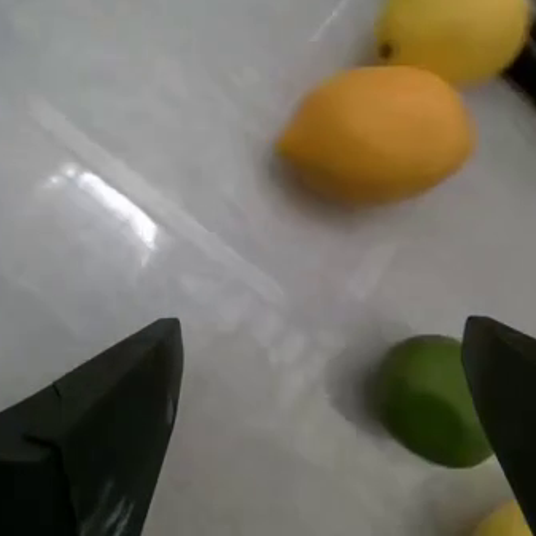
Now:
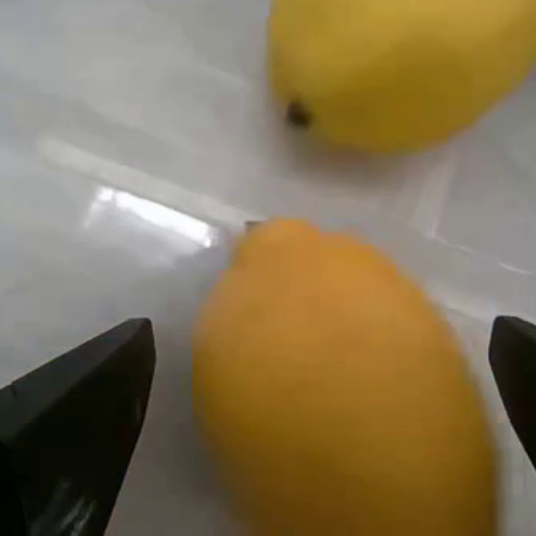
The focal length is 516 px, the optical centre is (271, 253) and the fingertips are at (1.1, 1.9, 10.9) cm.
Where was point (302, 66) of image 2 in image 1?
[402, 26]
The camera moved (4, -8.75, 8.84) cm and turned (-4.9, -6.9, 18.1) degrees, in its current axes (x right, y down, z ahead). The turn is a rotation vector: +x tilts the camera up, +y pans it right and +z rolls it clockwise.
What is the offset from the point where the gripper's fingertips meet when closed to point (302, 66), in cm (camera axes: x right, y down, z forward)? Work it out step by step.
Match in image 1: (402, 26)
Lens distortion: small
Corrected for the turn = (402, 26) rotated by (4.9, 6.9, -18.1) degrees = (385, -79)
Parallax in y = -79 - 66 = -145 px
Pixels from centre = -79 - 253 = -332 px
Depth = (focal length * move down - pixels from centre * move ahead) / parallax = (516 * (-8.75) - (-332) * 8.84) / (-145) = (-4515 - (-2934.88)) / (-145) = -1580.12 / (-145) = 10.9 cm
Right of the camera = (x - centre x) * depth / focal length = (302 - 271) * 10.9 / 516 = 0.7 cm
Down from the camera = (y - centre y) * depth / focal length = (66 - 253) * 10.9 / 516 = -4.0 cm
Offset = (right, down, depth) - fingertips = (0.7, -4.0, 10.9) - (1.1, 1.9, 10.9) = (-0.4, -5.9, 0.0) cm
Would closing now pinch that exact spot? no
